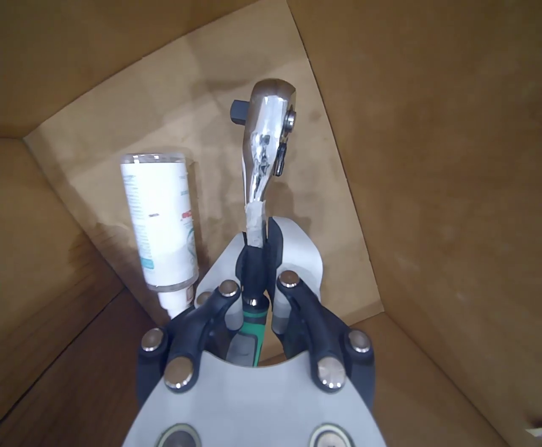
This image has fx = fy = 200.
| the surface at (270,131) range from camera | 87 mm |
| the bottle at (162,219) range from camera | 133 mm |
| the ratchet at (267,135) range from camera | 87 mm |
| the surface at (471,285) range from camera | 86 mm |
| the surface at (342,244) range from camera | 188 mm |
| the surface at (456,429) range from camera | 112 mm |
